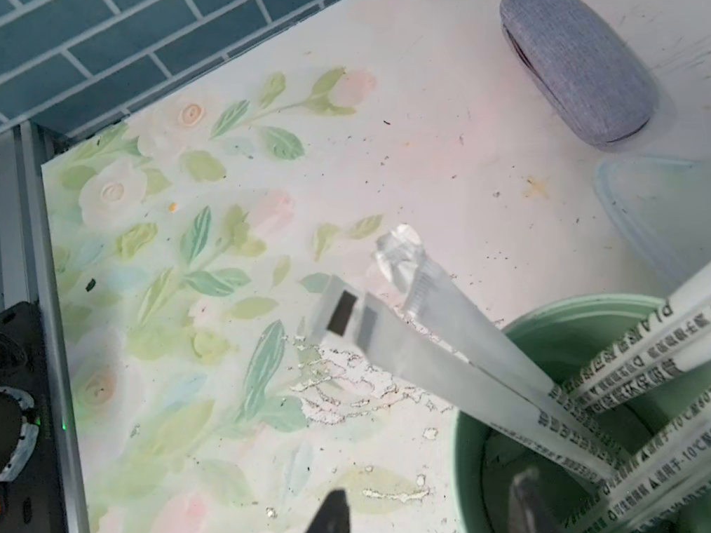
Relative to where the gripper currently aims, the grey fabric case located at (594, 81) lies 12.8 cm right and 2.8 cm up.
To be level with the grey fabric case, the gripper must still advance 29.5 cm.
